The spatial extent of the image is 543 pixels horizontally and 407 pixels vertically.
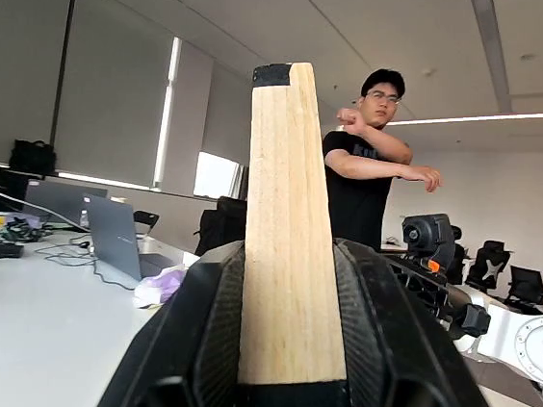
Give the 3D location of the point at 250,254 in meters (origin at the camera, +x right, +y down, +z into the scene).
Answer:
(-0.006, 0.016, 0.091)

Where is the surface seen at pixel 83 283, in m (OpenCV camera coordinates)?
(-0.515, 0.220, 0.803)

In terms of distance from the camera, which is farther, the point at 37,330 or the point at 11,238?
the point at 11,238

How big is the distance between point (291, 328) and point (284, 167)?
0.187 ft

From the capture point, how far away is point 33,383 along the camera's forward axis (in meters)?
0.391

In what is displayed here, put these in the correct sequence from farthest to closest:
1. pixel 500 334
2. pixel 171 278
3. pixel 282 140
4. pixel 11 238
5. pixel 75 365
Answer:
pixel 11 238 > pixel 171 278 > pixel 75 365 > pixel 500 334 > pixel 282 140

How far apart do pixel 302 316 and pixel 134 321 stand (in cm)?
66.0

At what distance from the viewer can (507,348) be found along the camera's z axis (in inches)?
10.07

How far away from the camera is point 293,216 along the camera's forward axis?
0.319 feet

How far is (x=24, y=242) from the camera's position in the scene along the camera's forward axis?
3.617 feet

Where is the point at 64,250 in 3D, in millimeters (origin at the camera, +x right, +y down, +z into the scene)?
(-748, 173, 1077)

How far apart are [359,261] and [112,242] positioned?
3.398ft

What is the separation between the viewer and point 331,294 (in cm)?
8.3

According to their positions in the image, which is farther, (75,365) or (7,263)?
(7,263)

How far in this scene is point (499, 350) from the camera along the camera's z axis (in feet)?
0.855

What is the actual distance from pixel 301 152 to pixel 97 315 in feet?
2.284

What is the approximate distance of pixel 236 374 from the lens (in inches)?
2.81

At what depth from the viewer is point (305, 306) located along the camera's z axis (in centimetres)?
8.1

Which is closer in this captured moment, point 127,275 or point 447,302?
point 447,302

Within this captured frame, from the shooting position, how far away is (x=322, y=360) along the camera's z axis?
7.3cm

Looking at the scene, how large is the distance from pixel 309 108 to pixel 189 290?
9.0 centimetres

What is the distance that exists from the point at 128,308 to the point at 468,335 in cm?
67.7

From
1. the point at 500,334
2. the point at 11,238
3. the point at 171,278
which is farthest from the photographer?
the point at 11,238
